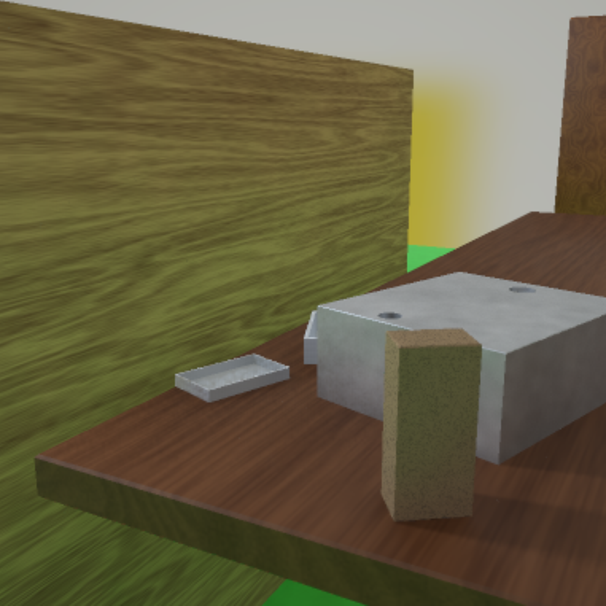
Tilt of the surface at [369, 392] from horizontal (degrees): 90
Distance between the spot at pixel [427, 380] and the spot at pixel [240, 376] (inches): 10.1
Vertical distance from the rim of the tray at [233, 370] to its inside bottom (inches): 0.3
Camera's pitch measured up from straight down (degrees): 76
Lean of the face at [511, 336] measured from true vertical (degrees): 90
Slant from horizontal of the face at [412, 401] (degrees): 90
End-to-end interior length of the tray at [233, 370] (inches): 3.0
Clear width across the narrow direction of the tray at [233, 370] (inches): 1.7
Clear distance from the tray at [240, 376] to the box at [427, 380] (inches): 7.0
